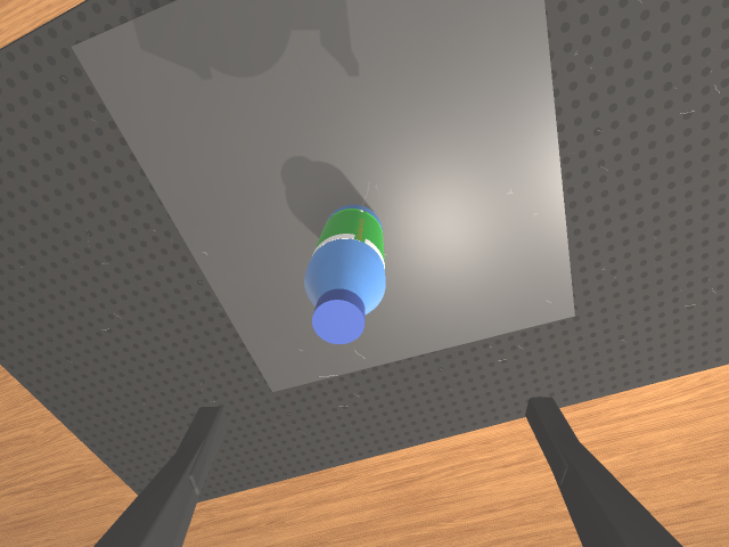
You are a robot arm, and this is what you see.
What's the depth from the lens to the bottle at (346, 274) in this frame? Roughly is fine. Roughly 220 mm.
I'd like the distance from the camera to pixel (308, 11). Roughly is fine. Roughly 270 mm.
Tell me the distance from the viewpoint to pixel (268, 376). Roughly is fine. Roughly 424 mm.
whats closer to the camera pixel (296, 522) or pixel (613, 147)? Pixel (613, 147).
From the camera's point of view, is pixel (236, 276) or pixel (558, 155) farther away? Pixel (236, 276).
